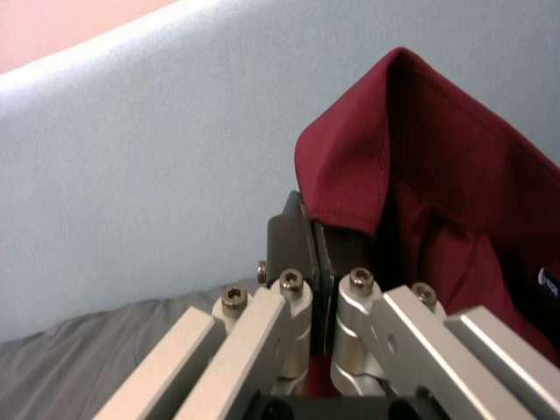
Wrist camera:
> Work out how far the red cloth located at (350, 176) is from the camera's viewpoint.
12.6 centimeters.
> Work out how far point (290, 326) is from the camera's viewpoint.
8.8 centimeters.
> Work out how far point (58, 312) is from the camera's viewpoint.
61.4 centimeters.
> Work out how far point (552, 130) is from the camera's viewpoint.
46.5 centimeters.
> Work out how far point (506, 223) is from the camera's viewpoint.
15.2 centimeters.
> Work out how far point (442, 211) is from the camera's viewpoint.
16.1 centimeters.
